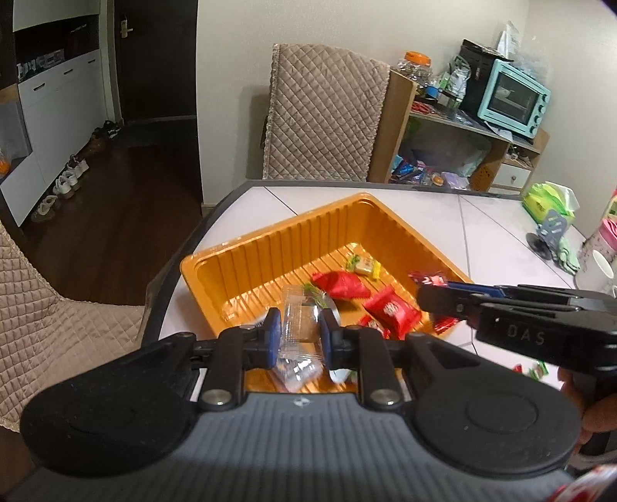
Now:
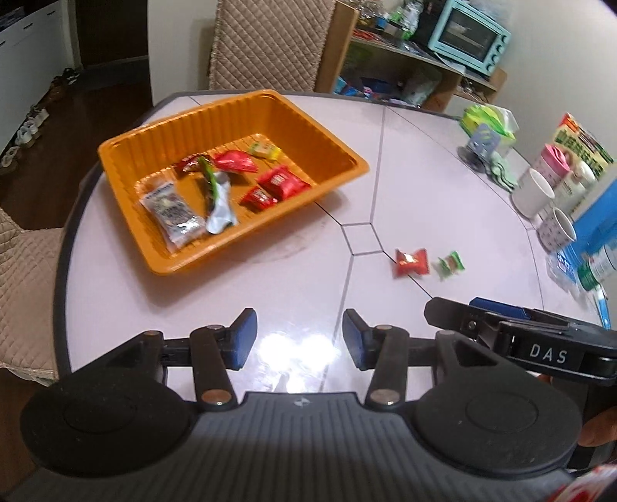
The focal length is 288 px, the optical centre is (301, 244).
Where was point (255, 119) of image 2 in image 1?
[352, 228]
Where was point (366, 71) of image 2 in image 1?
[416, 142]
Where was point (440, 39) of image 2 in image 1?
[488, 107]
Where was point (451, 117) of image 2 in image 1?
[514, 198]
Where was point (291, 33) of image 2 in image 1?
[347, 105]
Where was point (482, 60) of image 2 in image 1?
[526, 123]
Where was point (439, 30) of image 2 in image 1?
[487, 97]
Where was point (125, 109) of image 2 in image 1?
[169, 171]
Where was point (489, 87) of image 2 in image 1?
[533, 150]
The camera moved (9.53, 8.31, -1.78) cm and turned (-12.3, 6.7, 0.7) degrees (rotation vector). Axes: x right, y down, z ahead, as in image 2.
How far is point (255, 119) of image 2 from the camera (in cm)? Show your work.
Same point in image 1: (352, 228)
Lens distortion: too large to triangulate
Estimated depth ≈ 41.4 cm
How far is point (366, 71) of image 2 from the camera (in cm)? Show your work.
Same point in image 1: (416, 142)
Lens distortion: too large to triangulate
Estimated depth ≈ 128.4 cm
